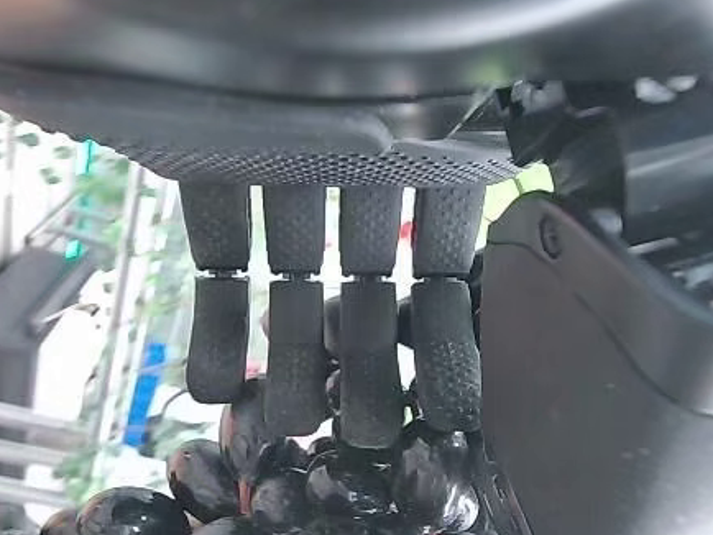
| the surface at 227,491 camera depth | 4.7 inches |
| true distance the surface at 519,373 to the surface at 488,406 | 0.5 inches |
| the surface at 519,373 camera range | 3.0 inches |
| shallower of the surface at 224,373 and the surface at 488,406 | The surface at 488,406 |
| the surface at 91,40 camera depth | 2.0 inches |
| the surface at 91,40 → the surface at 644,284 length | 2.4 inches |
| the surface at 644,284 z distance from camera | 2.1 inches |
